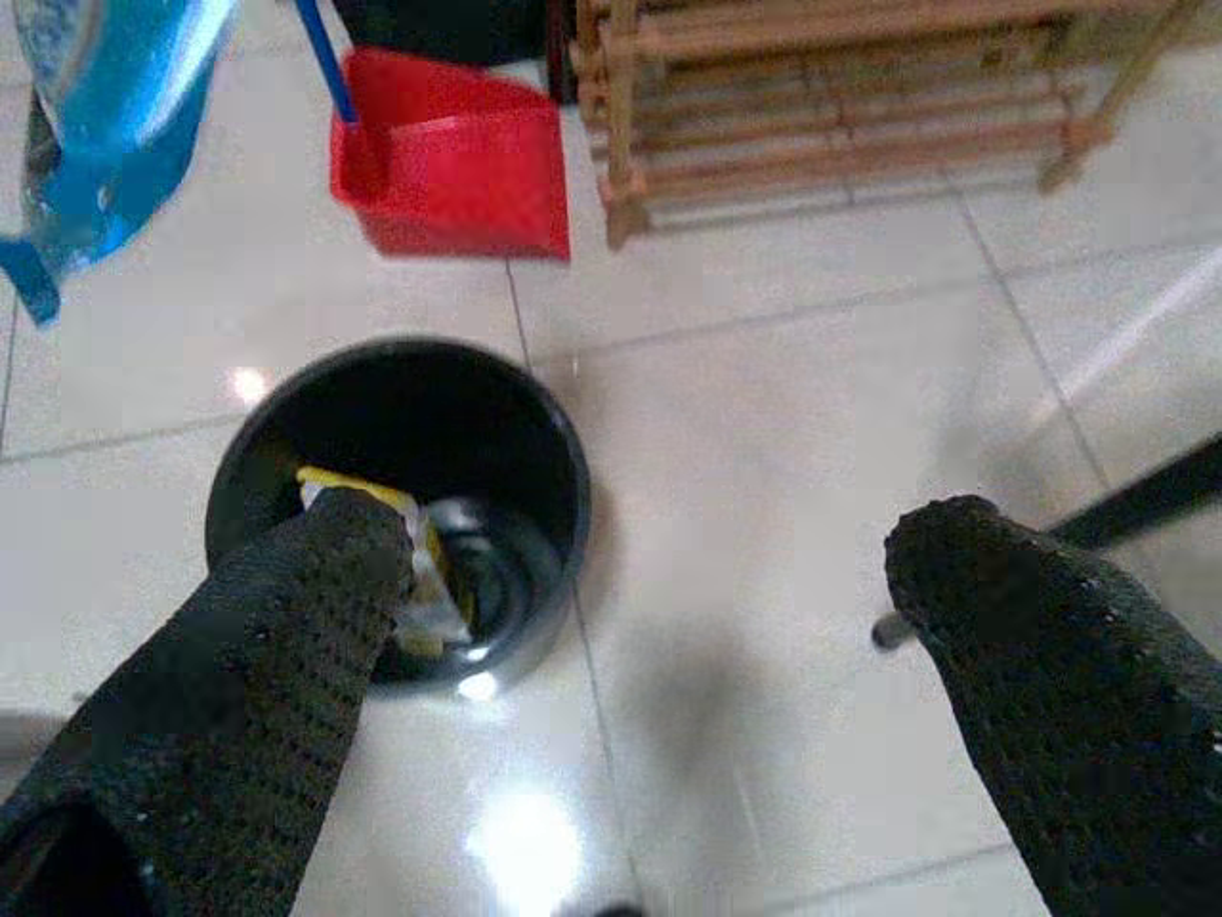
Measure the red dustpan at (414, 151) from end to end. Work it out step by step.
Actual size ~ 25.1 cm
Edges: (330, 150), (561, 155)
Size in the image = sqrt((561 - 330)**2 + (155 - 150)**2) = 231 px
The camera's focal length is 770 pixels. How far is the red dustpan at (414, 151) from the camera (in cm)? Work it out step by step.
Distance from the camera = focal length * actual size / size in the image = 770 * 25.1 / 231 = 83.7 cm
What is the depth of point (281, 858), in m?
0.069
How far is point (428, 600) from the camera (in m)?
0.602
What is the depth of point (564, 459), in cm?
51.7
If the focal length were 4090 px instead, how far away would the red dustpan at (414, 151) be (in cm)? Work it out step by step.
Distance from the camera = focal length * actual size / size in the image = 4090 * 25.1 / 231 = 444.4 cm
